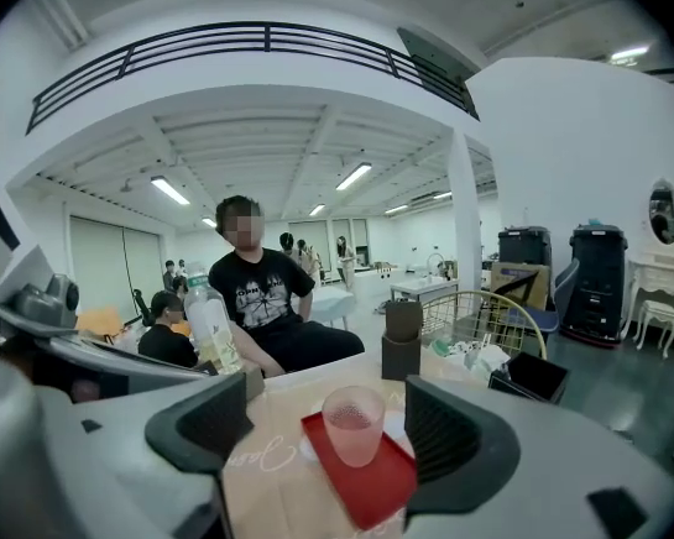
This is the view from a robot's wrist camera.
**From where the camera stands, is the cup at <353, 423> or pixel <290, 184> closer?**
The cup at <353, 423>

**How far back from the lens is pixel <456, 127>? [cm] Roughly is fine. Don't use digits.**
One hundred eighty-nine centimetres

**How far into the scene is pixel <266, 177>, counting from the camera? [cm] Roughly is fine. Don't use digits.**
Three hundred five centimetres

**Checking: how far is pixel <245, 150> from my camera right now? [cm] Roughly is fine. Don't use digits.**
Two hundred fifteen centimetres

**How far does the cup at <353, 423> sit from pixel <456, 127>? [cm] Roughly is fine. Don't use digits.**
Three hundred five centimetres

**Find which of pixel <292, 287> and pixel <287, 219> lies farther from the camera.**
Pixel <287, 219>

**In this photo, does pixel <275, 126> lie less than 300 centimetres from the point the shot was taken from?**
Yes

